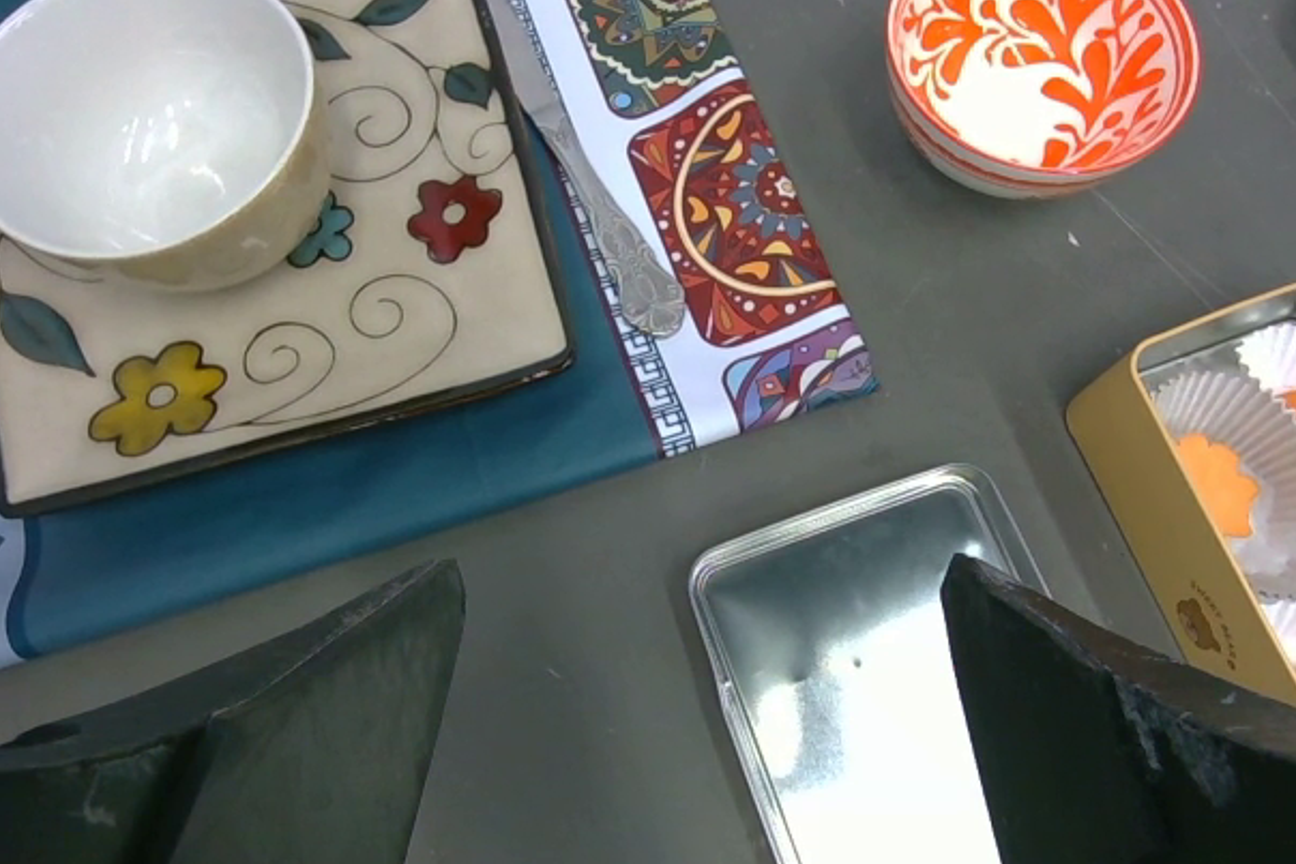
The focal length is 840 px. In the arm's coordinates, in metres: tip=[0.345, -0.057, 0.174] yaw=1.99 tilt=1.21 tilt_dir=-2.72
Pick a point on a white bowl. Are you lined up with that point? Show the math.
White bowl: pixel (155, 80)
Going straight down, the gripper lands at: (702, 671)
Gap right in the picture ≈ -0.203 m
Gap up in the picture ≈ 0.209 m
Picture right, in the arm's axes = (cos(yaw), sin(yaw)) = (cos(1.99), sin(1.99)) = (-0.407, 0.913)
Picture up, in the arm's axes = (-sin(yaw), cos(yaw)) = (-0.913, -0.407)
Move = gap right * picture right + gap up * picture up = -0.203 * (-0.407, 0.913) + 0.209 * (-0.913, -0.407) = (-0.108, -0.270) m
Goal = tip + move = (0.345, -0.057) + (-0.108, -0.270) = (0.237, -0.327) m
Distance to move = sqrt((-0.108)^2 + (-0.270)^2) = 0.291 m
Lined up (within 0.02 m)? 0.291 >= 0.02, so no
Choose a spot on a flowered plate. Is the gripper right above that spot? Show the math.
Flowered plate: pixel (413, 305)
Going straight down, the gripper lands at: (702, 671)
Gap right in the picture ≈ -0.110 m
Gap up in the picture ≈ 0.134 m
Picture right, in the arm's axes = (cos(yaw), sin(yaw)) = (cos(1.99), sin(1.99)) = (-0.407, 0.913)
Picture up, in the arm's axes = (-sin(yaw), cos(yaw)) = (-0.913, -0.407)
Move = gap right * picture right + gap up * picture up = -0.110 * (-0.407, 0.913) + 0.134 * (-0.913, -0.407) = (-0.078, -0.155) m
Goal = tip + move = (0.345, -0.057) + (-0.078, -0.155) = (0.267, -0.212) m
Distance to move = sqrt((-0.078)^2 + (-0.155)^2) = 0.174 m
Lined up (within 0.02 m)? 0.174 >= 0.02, so no
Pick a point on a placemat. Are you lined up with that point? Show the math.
Placemat: pixel (84, 573)
Going straight down, the gripper lands at: (702, 671)
Gap right in the picture ≈ -0.219 m
Gap up in the picture ≈ 0.032 m
Picture right, in the arm's axes = (cos(yaw), sin(yaw)) = (cos(1.99), sin(1.99)) = (-0.407, 0.913)
Picture up, in the arm's axes = (-sin(yaw), cos(yaw)) = (-0.913, -0.407)
Move = gap right * picture right + gap up * picture up = -0.219 * (-0.407, 0.913) + 0.032 * (-0.913, -0.407) = (0.060, -0.213) m
Goal = tip + move = (0.345, -0.057) + (0.060, -0.213) = (0.405, -0.270) m
Distance to move = sqrt(0.060^2 + (-0.213)^2) = 0.221 m
Lined up (within 0.02 m)? 0.221 >= 0.02, so no
